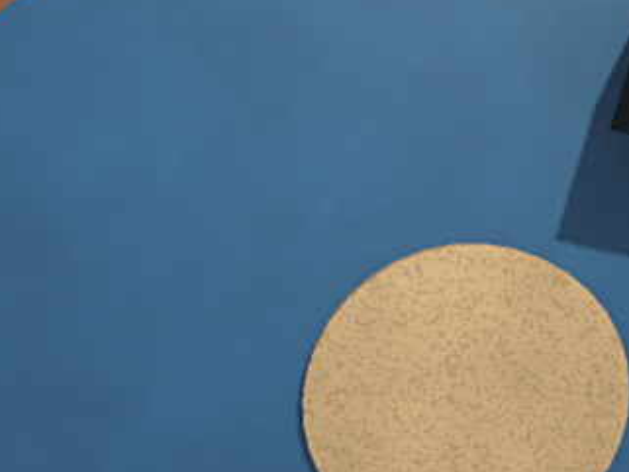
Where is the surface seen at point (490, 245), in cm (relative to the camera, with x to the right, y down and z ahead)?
(5.0, 0.3, 16.3)

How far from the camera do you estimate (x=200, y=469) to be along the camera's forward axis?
0.175 meters

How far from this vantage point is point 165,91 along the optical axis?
0.528ft

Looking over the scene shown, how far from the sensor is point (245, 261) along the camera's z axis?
167 millimetres

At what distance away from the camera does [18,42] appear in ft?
0.524

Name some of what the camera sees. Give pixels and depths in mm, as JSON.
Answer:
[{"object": "coaster", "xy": [463, 392], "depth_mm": 167}]

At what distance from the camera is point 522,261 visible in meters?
0.162

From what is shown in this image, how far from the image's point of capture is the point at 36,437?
17.4 cm

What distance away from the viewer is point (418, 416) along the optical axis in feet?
0.552

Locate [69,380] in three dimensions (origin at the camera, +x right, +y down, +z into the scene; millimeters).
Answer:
(-73, 43, 172)

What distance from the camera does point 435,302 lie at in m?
0.164
